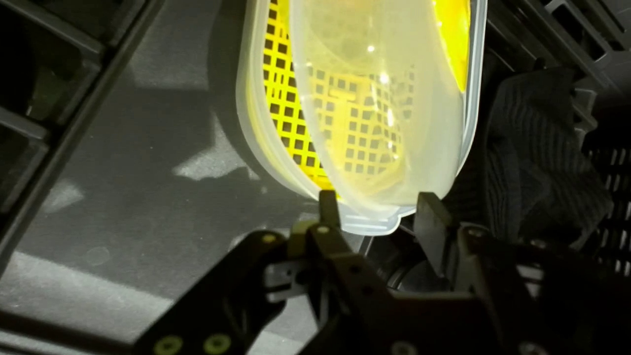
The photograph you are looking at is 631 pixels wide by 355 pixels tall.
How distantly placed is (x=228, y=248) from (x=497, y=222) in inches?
7.69

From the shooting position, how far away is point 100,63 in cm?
22.6

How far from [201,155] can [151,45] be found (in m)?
0.078

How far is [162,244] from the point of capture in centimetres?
23.9

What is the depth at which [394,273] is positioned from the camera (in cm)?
35.5

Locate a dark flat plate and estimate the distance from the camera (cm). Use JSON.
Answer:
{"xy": [142, 133], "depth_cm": 23.4}

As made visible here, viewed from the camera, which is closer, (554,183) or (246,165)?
(246,165)

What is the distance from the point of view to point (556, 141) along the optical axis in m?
0.357

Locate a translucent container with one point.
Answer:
(250, 119)

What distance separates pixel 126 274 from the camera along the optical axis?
0.230m

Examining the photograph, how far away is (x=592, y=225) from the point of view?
34.3 cm

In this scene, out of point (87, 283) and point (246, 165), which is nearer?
point (87, 283)

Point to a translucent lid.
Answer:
[355, 163]

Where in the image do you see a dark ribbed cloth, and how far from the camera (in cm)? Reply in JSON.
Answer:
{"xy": [537, 158], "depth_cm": 35.7}

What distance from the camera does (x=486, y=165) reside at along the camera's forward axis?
0.258 meters

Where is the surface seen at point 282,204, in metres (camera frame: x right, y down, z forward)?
(-0.026, 0.021, 0.279)

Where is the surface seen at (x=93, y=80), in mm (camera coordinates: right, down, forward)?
(-139, -61, 226)

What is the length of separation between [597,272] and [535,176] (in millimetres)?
249

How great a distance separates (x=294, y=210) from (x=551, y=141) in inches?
10.51

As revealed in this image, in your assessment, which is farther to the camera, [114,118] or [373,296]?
[114,118]

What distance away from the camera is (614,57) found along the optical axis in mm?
499

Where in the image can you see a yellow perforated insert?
[288, 124]
